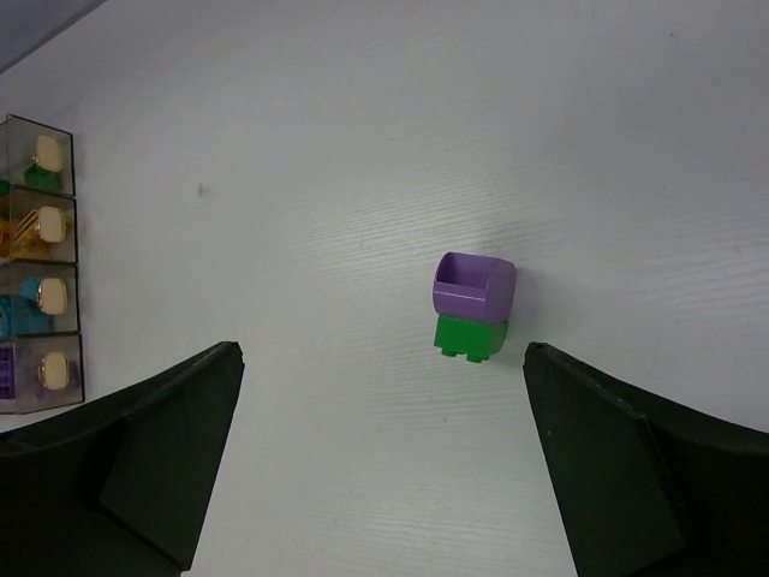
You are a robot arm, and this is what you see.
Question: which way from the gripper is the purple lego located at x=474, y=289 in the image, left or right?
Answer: right

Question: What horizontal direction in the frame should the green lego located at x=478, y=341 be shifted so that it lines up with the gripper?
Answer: left

